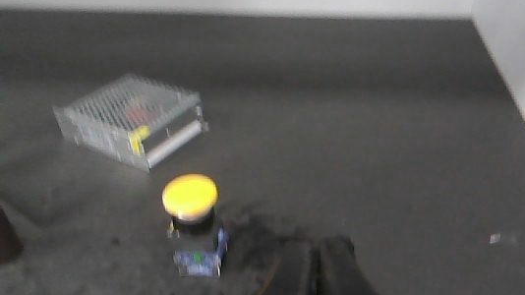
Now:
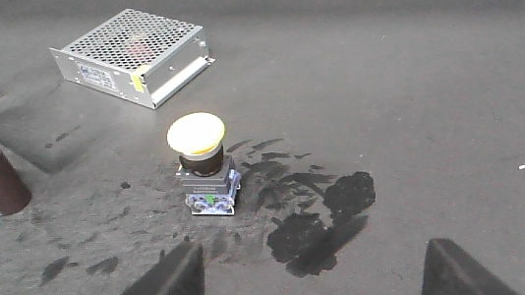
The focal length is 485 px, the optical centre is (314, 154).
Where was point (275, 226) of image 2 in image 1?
[259, 287]
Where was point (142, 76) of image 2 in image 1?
[139, 137]
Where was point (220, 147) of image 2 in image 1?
[211, 209]
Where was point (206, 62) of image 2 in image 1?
[201, 128]
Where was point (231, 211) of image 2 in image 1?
[217, 271]
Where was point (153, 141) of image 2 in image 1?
[145, 199]
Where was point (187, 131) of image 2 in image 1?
[181, 192]
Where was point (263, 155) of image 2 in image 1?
[251, 217]
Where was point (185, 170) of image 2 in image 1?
[176, 229]
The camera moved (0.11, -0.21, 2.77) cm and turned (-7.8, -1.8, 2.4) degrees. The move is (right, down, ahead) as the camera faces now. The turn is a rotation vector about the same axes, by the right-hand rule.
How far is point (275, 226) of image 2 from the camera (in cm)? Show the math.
Match in image 1: (259, 287)
Lens distortion: small
Without the rotation = (259, 287) rotated by (7.8, 1.8, -2.4) degrees = (280, 220)
Parallax in y = 220 - 226 = -6 px, too small to triangulate
Depth by eye ≈ 36.1 cm
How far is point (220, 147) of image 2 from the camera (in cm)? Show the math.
Match in image 1: (211, 209)
Lens distortion: small
Without the rotation = (211, 209) rotated by (7.8, 1.8, -2.4) degrees = (228, 147)
Parallax in x = 228 - 220 = 8 px, too small to triangulate
Depth by eye ≈ 33.7 cm
